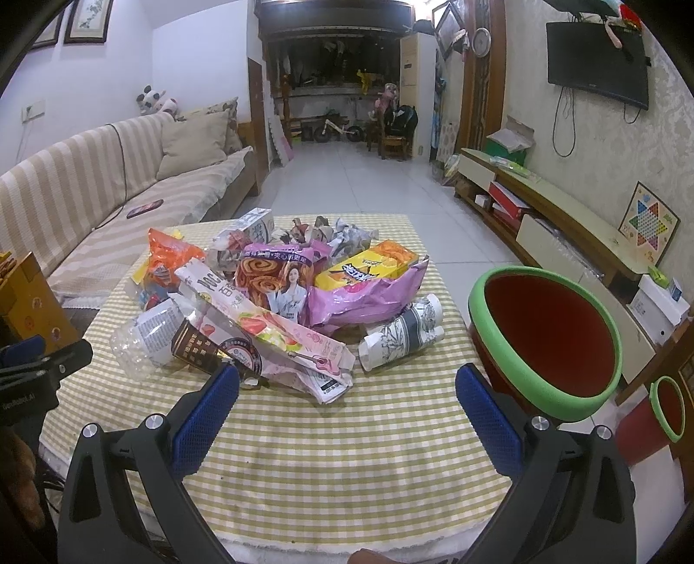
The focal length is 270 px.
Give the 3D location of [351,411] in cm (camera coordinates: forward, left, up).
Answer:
(21.3, -0.3, -10.2)

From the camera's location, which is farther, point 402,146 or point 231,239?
point 402,146

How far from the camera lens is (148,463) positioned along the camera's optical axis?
43 mm

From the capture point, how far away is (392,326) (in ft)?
0.735

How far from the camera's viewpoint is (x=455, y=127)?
2245mm

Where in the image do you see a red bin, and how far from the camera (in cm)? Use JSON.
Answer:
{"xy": [547, 334], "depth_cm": 35.6}

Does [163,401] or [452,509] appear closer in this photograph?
[452,509]

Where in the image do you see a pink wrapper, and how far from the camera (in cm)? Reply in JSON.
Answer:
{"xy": [278, 334], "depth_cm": 18.6}

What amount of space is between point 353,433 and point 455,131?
2963 mm

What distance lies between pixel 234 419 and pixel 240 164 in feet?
4.865

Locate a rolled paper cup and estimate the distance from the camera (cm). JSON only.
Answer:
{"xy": [401, 334], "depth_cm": 22.3}

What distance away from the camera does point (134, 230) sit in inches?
25.35

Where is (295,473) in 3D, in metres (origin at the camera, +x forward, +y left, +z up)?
(0.167, 0.040, -0.139)

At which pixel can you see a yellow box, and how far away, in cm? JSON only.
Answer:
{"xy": [369, 267], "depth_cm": 32.0}

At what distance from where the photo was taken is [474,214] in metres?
1.658

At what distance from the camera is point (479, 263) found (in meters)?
1.195

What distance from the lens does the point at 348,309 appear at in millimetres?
234

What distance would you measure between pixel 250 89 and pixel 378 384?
2.155 metres

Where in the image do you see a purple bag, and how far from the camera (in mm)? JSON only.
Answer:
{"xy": [347, 300], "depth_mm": 242}

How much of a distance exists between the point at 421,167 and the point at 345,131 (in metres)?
1.911

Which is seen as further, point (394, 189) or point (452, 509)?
point (394, 189)

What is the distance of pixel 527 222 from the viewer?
1.093 meters
